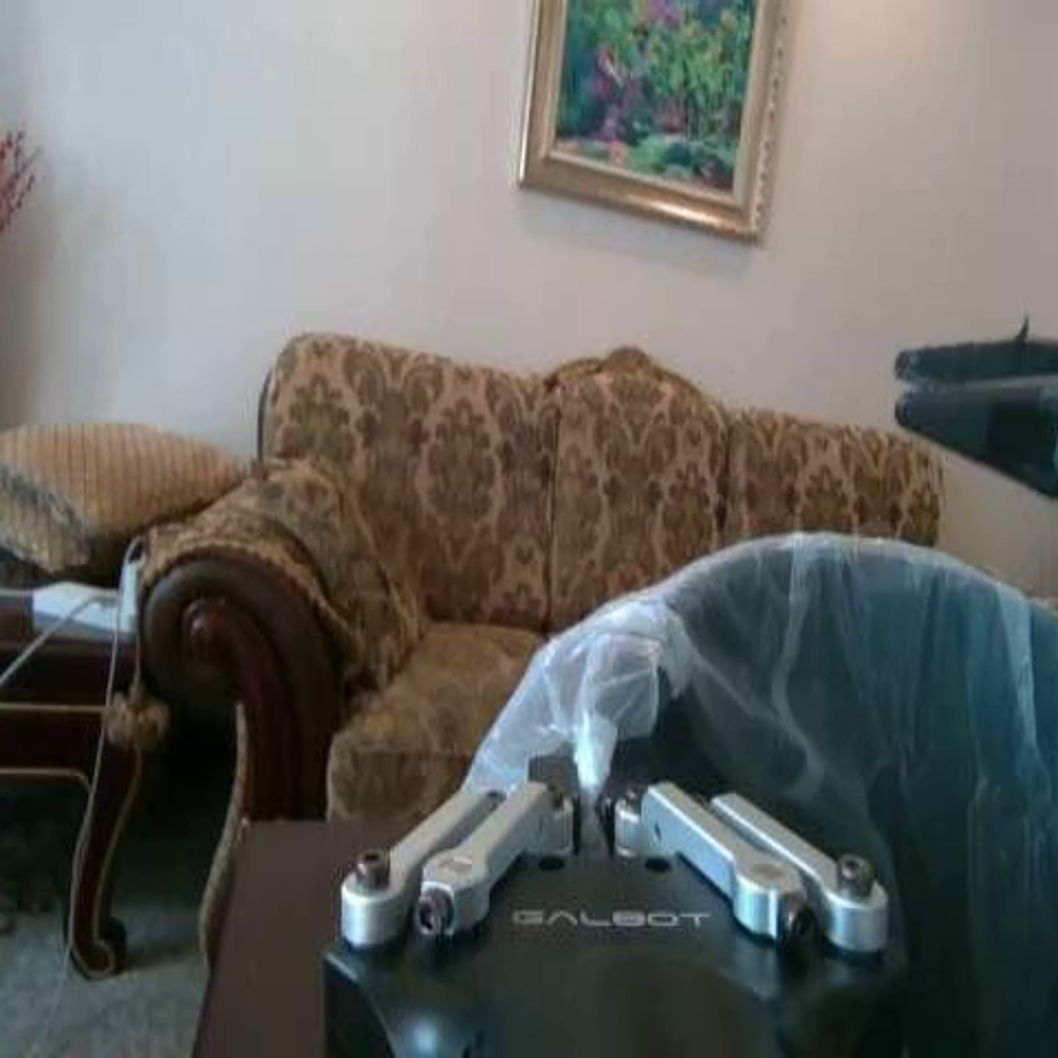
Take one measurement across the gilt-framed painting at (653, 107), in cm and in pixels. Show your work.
True size ≈ 79.8 cm
Edge pixels: (530, 94), (773, 121)
Size in the image = √((773 − 530)² + (121 − 94)²) = 244 px
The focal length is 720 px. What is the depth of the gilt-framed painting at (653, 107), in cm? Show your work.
Depth = focal length × true size ÷ size in the image = 720 × 79.8 ÷ 244 = 235.5 cm
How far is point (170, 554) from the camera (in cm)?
122.3
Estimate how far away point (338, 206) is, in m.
2.048
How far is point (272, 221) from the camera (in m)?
2.007
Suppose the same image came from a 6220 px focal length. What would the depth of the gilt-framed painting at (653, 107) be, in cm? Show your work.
Depth = focal length × true size ÷ size in the image = 6220 × 79.8 ÷ 244 = 2034.2 cm
